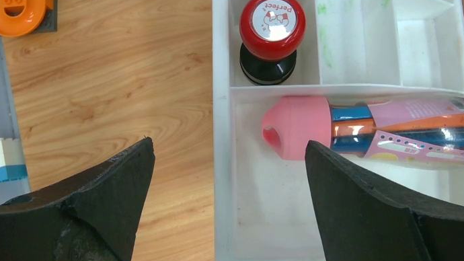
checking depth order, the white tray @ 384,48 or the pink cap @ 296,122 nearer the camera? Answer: Should be the pink cap.
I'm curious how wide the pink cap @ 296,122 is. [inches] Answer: Best guess: 1.7 in.
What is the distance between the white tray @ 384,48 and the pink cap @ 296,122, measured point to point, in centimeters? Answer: Roughly 8.9 cm.
